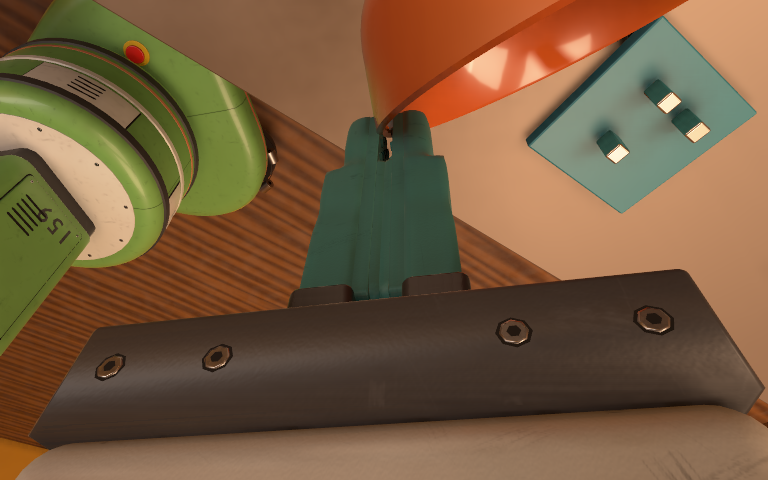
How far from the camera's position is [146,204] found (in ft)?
2.624

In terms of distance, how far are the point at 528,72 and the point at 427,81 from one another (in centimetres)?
10.0

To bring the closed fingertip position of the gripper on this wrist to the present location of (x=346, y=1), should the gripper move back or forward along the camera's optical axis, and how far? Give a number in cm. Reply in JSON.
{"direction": "forward", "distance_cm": 18.2}

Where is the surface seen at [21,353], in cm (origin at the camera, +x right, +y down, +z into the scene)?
(-162.1, 50.8, 201.2)

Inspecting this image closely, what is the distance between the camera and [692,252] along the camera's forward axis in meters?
0.487

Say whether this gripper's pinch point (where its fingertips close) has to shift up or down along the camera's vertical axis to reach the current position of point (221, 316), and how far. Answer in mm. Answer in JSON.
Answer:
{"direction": "down", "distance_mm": 42}

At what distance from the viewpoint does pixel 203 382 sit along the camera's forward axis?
6.4cm

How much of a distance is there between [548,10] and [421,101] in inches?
3.46

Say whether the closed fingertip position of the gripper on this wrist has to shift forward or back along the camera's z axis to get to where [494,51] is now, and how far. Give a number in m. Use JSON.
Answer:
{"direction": "forward", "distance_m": 0.023}

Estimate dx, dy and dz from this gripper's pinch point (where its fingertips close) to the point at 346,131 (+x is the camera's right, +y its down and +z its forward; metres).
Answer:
(-0.037, -0.068, 0.252)

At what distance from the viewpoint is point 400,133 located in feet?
0.427

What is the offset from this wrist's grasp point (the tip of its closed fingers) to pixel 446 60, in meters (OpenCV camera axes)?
(0.009, -0.006, -0.061)

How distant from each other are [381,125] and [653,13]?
0.345 ft

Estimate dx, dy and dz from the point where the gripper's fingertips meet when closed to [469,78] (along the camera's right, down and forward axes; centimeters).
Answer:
(3.0, -3.3, 2.4)

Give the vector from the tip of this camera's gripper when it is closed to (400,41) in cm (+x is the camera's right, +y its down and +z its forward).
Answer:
(0.0, -1.4, -5.2)

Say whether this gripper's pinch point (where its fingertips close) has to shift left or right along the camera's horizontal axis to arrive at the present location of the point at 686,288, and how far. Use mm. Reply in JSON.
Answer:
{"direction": "right", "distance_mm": 38}

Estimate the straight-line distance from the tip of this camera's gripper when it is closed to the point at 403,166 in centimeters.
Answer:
3.7

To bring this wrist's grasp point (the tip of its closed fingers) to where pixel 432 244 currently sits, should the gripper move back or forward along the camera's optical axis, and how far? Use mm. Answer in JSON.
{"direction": "back", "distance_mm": 59}

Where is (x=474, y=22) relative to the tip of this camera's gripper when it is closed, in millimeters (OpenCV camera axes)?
(14, -11, -66)

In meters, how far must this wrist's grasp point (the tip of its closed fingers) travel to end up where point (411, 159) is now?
0.035
